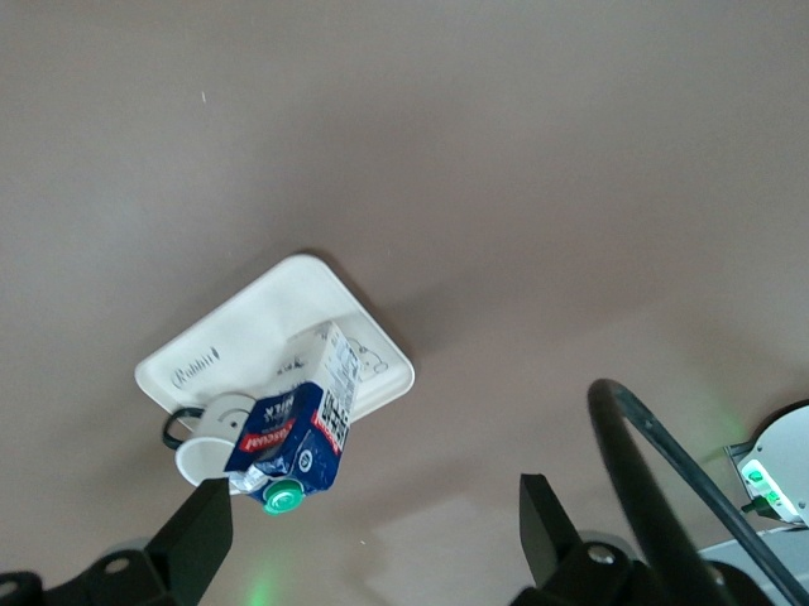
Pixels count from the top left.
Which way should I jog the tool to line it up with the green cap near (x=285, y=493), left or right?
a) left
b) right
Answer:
a)
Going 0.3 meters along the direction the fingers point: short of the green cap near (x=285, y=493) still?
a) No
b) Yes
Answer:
a)
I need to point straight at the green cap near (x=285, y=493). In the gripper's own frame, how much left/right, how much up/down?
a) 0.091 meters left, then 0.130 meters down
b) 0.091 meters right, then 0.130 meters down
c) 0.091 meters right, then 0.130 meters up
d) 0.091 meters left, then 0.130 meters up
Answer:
a)
